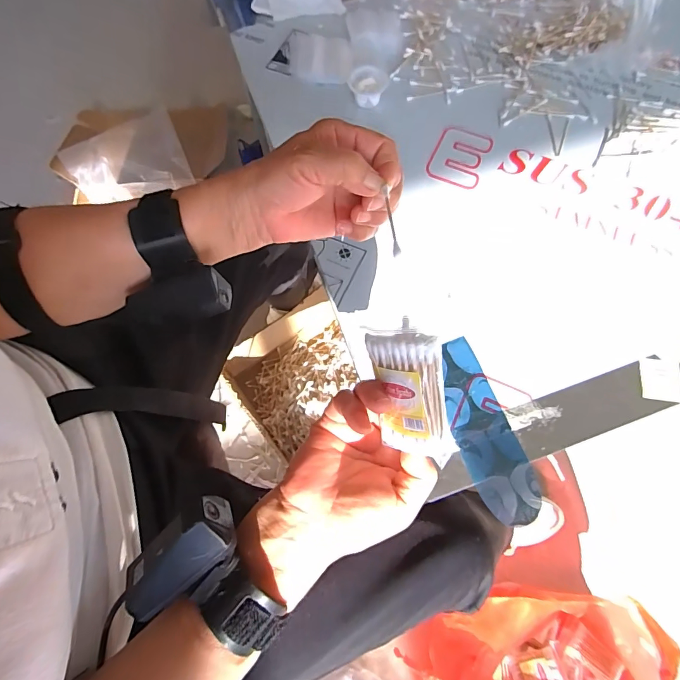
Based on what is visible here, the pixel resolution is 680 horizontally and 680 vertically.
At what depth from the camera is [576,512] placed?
0.803m

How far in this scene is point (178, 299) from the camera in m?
0.281

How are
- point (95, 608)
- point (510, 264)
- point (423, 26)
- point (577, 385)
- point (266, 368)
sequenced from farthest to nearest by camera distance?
point (266, 368) > point (423, 26) > point (510, 264) > point (577, 385) > point (95, 608)

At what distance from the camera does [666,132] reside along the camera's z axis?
0.519 meters

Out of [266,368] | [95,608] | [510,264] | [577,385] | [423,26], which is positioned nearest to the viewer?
[95,608]

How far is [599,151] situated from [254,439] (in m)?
0.777

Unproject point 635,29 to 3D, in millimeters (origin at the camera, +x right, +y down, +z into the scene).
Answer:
(439, -461, 586)

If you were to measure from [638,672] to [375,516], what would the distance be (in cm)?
74.3

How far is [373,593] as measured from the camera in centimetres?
32.9

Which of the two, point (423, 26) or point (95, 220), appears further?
point (423, 26)

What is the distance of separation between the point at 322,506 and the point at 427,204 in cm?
39.7

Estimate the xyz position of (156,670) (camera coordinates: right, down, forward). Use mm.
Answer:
(-98, 177, 211)

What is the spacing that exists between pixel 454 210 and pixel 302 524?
41.2 centimetres

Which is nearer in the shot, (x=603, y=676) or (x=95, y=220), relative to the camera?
(x=95, y=220)

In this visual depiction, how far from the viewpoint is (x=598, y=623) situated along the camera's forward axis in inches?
27.53

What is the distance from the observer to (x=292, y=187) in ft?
0.859

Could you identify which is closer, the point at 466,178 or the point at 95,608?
the point at 95,608

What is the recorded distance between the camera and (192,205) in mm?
281

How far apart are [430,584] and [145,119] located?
1220mm

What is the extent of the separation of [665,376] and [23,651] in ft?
1.803

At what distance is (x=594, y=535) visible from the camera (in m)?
0.802

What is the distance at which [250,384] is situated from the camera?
0.874 m

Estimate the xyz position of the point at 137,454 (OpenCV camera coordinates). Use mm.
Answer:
(-158, 89, 307)
